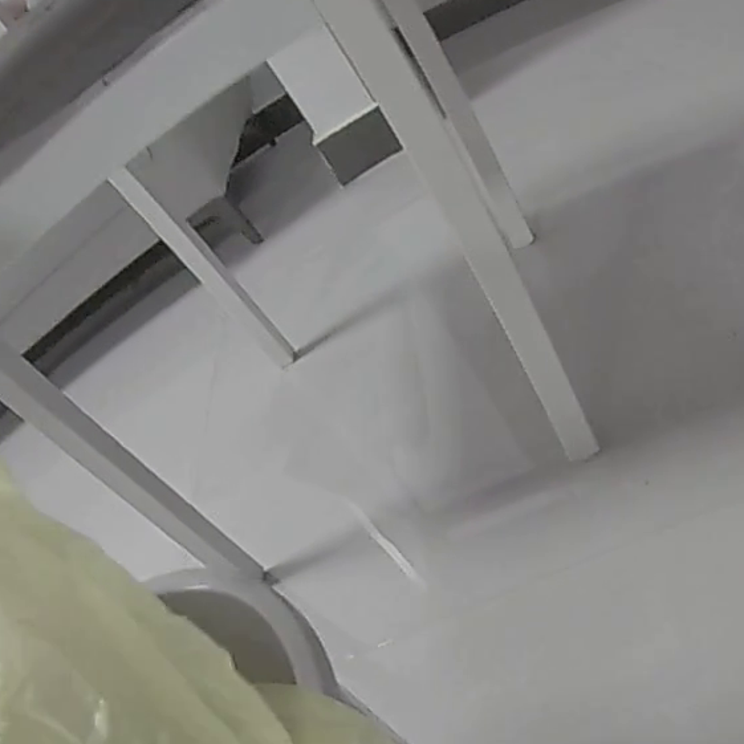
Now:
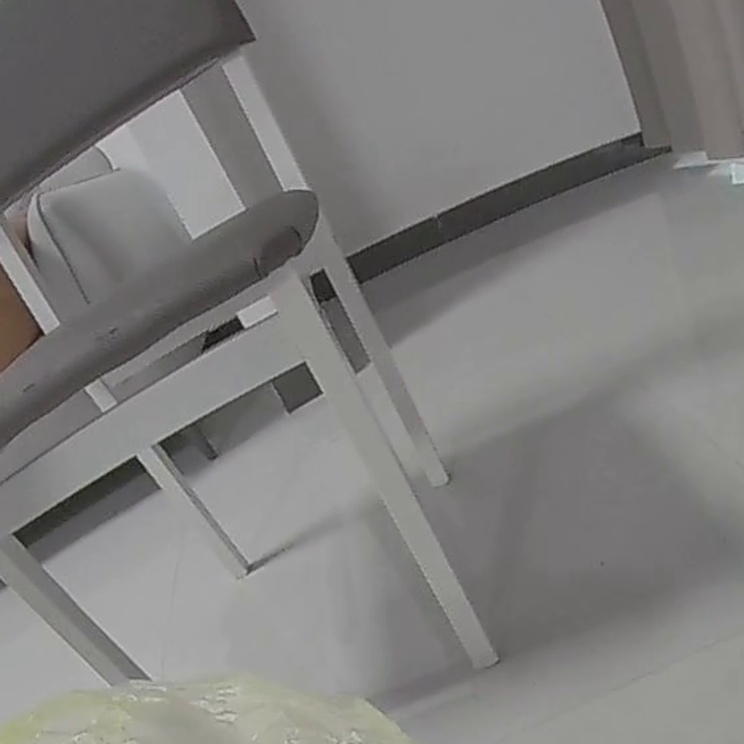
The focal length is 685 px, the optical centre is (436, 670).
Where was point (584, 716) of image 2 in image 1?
[713, 524]
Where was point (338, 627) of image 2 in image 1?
[399, 416]
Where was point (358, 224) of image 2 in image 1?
out of view
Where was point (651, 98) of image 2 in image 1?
out of view
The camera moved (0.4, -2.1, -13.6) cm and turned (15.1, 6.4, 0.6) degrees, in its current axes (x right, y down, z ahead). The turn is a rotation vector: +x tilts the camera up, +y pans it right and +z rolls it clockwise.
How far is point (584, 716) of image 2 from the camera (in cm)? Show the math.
Same point in image 1: (713, 524)
Lens distortion: too large to triangulate
Depth by eye ≈ 60.8 cm
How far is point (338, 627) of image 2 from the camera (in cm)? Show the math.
Same point in image 1: (399, 416)
Lens distortion: too large to triangulate
Depth by eye ≈ 83.8 cm
